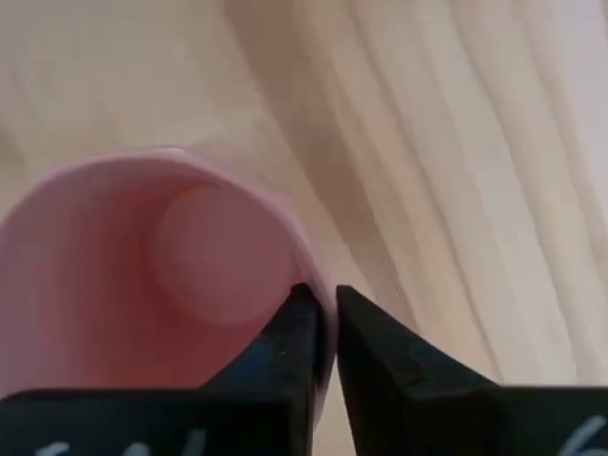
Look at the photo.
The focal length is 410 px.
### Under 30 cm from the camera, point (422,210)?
yes

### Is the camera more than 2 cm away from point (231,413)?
yes

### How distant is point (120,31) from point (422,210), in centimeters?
15.2 cm

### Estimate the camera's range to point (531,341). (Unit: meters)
0.200 m

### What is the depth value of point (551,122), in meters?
0.182 m

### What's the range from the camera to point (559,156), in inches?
7.3 in

